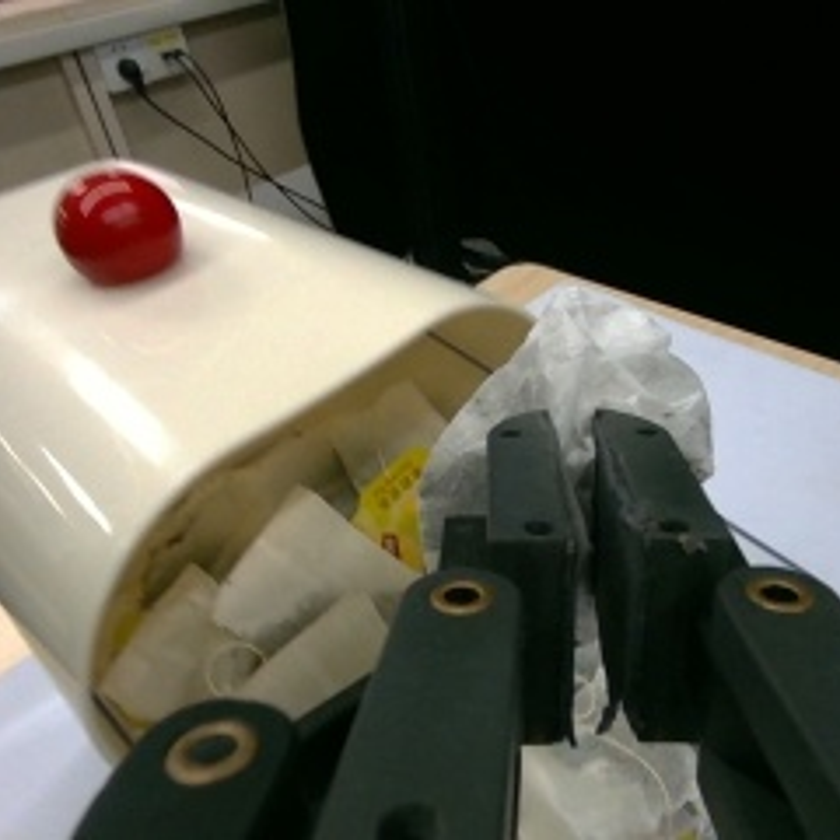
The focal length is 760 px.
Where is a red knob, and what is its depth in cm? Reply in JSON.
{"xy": [120, 222], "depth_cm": 16.0}
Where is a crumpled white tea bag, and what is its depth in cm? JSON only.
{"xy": [593, 358], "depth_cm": 13.0}
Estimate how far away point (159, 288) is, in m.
0.17
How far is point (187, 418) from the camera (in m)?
0.13
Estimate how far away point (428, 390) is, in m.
0.23
